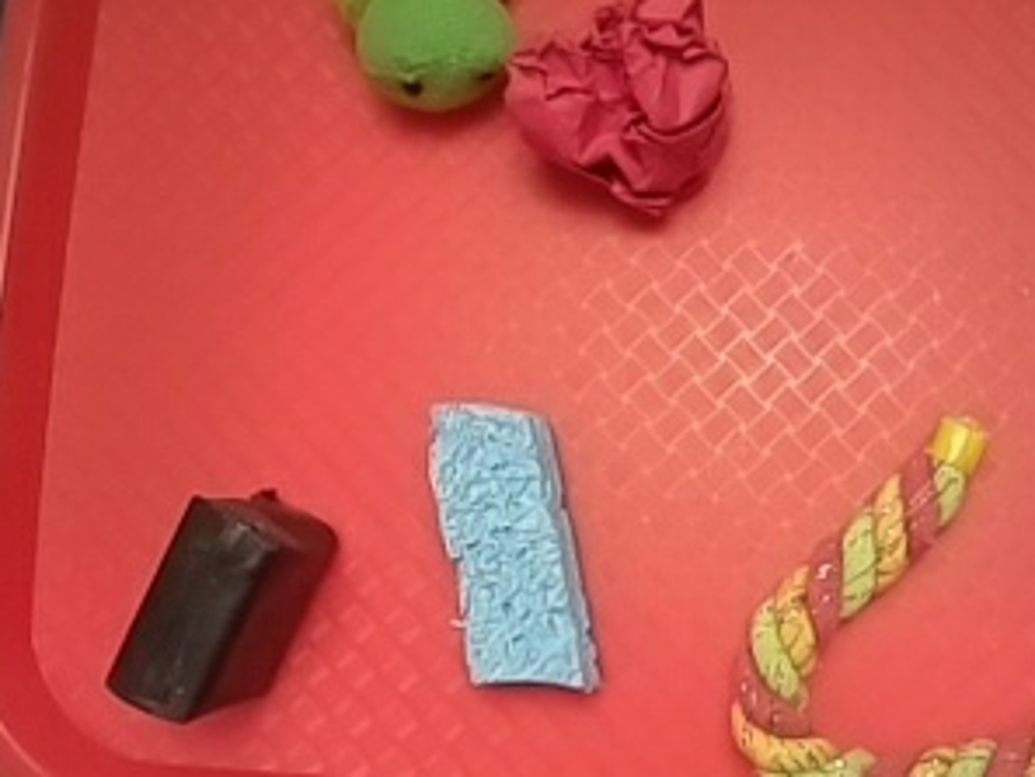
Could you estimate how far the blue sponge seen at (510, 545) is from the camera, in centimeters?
around 27.4 centimeters

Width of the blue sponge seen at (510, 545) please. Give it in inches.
around 1.1 inches

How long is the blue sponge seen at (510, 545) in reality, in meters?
around 0.069 meters

